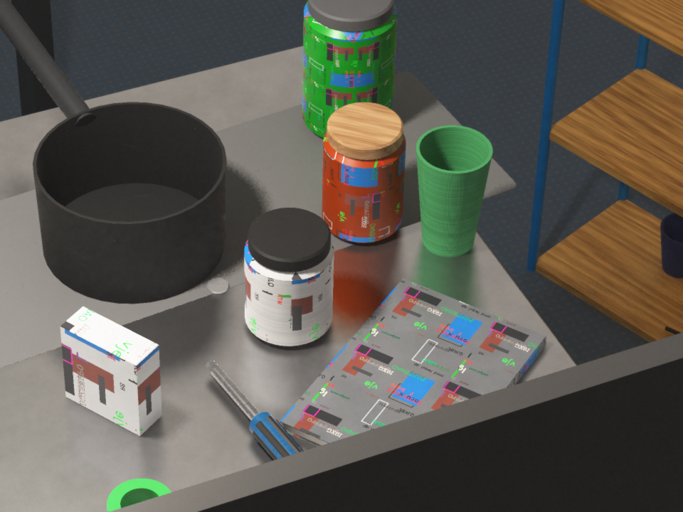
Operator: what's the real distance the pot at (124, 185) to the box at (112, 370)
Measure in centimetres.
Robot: 31
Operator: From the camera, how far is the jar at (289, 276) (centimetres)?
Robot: 191
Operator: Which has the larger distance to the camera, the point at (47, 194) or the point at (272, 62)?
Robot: point at (272, 62)
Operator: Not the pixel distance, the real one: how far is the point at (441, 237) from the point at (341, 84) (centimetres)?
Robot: 19
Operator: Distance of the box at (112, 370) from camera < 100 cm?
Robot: no
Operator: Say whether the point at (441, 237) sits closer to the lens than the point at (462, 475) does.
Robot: no
